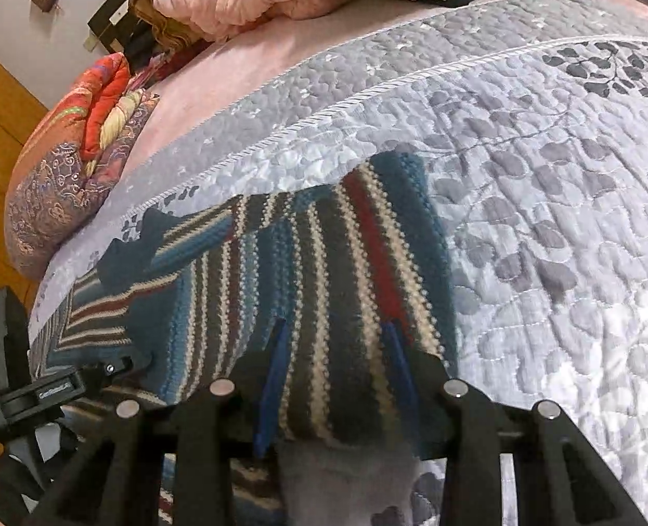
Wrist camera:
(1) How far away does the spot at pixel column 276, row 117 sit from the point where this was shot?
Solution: About 34.9 cm
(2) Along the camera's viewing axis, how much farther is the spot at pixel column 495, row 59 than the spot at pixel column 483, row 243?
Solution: About 5.8 cm
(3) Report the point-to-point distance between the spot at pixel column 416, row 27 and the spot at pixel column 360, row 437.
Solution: About 42.8 cm
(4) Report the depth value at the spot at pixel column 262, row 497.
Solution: About 14.9 cm
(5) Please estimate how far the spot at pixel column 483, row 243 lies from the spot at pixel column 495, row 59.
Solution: About 20.4 cm
